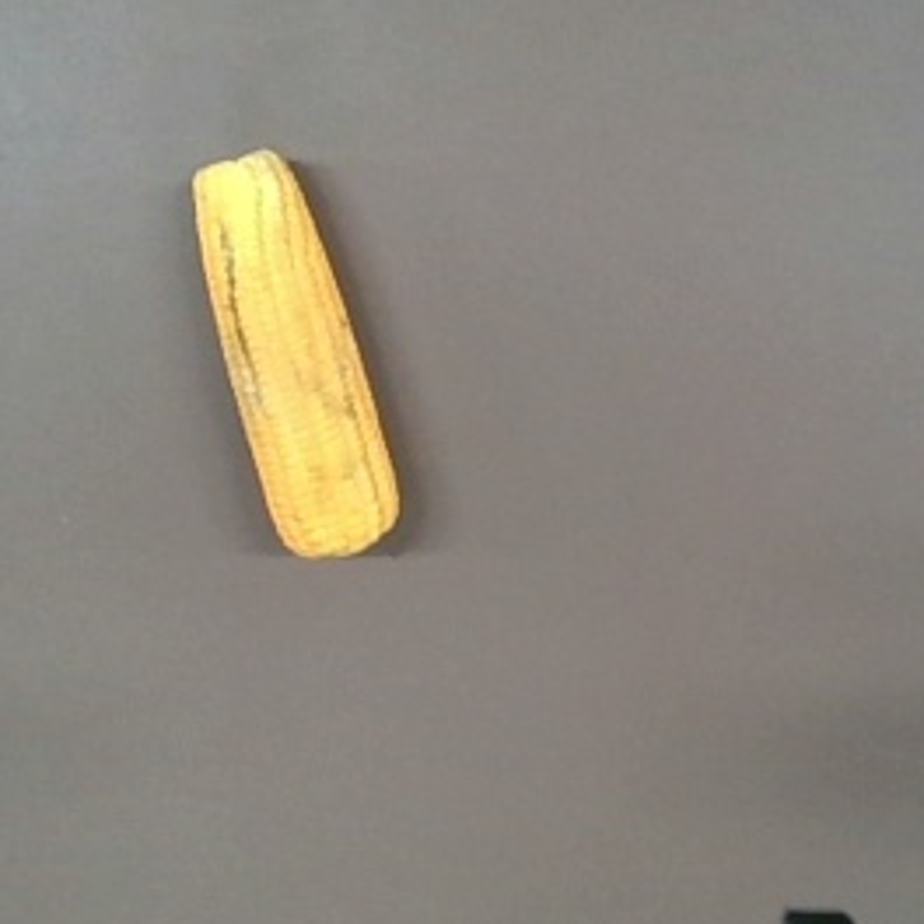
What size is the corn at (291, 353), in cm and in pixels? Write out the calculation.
Actual size: about 15.2 cm
Edge pixels: (237, 161), (349, 555)
Size in pixels = sqrt((349 - 237)^2 + (555 - 161)^2) = 410 px
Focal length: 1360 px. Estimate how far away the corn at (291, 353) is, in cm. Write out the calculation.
Depth = focal length * actual size / size in pixels = 1360 * 15.2 / 410 = 50.4 cm
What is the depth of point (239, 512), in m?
0.554
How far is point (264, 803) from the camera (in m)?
0.571
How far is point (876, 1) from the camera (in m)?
0.516
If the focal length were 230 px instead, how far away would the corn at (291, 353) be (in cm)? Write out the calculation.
Depth = focal length * actual size / size in pixels = 230 * 15.2 / 410 = 8.5 cm
